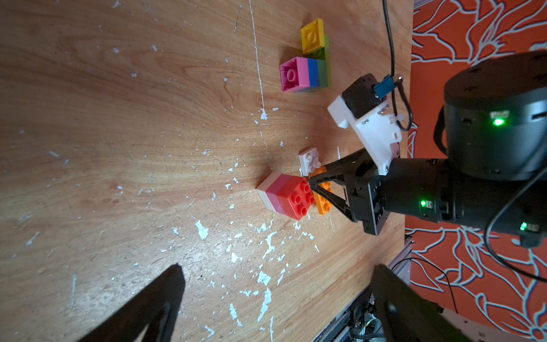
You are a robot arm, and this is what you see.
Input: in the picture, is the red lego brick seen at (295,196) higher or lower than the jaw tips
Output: higher
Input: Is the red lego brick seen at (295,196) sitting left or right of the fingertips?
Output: right
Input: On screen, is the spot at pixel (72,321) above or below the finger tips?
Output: below
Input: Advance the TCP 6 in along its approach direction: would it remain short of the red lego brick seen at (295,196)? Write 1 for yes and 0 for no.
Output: 0
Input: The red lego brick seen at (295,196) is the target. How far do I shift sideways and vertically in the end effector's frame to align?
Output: 0.7 in right / 1.0 in down
